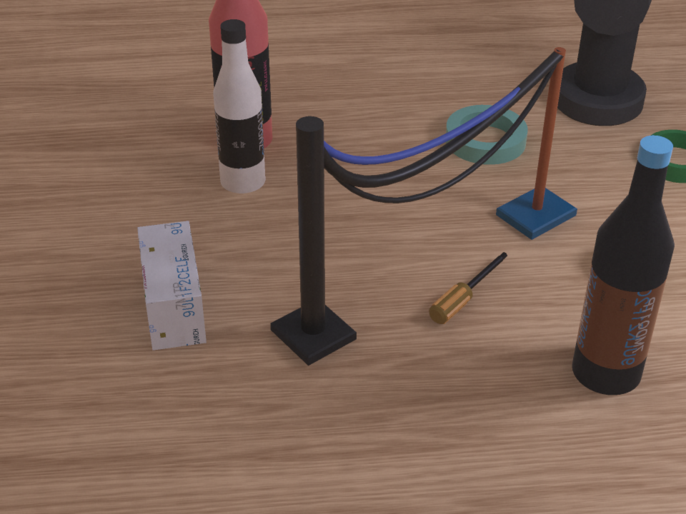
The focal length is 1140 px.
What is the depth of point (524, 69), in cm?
174.0
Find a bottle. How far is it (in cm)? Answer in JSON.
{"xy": [627, 280], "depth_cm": 112.4}
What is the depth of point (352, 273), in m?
1.378
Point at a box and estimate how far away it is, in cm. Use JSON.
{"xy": [171, 285], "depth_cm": 125.0}
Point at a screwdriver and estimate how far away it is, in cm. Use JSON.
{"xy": [459, 295], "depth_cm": 131.3}
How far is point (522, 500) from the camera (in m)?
1.121
